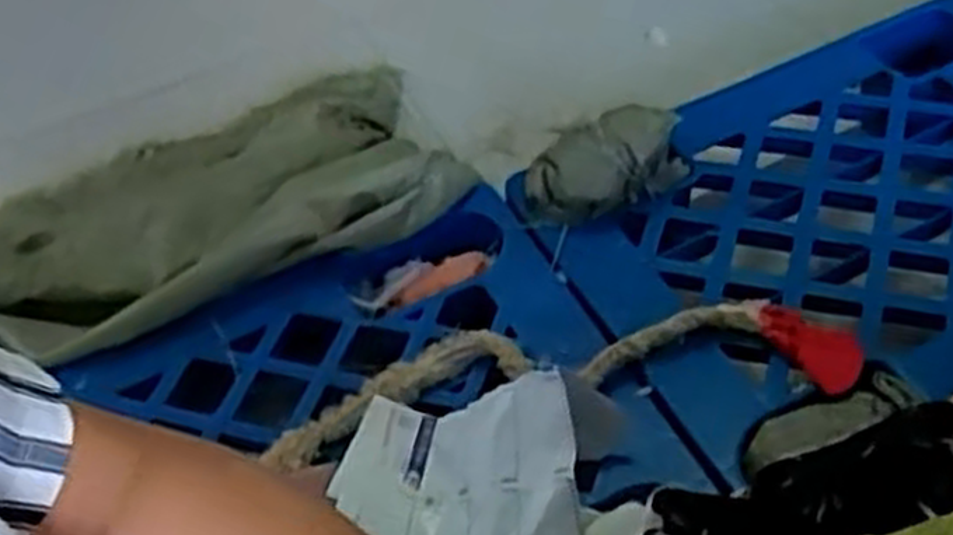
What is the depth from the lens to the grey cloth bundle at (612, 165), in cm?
122.4
